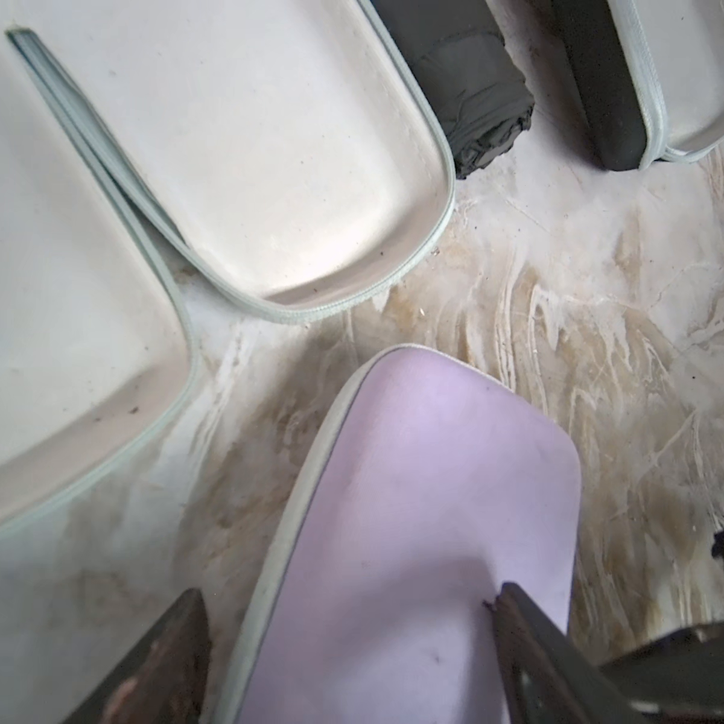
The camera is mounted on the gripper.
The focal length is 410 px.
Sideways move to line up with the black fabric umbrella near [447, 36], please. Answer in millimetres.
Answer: Right: 34 millimetres
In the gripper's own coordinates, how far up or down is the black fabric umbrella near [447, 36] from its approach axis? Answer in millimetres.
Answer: Up: 124 millimetres
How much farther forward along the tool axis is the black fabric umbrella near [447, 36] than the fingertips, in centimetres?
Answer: 11.9 centimetres
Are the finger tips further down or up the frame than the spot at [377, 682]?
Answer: Up
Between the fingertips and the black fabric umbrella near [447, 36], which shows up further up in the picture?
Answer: The black fabric umbrella near [447, 36]
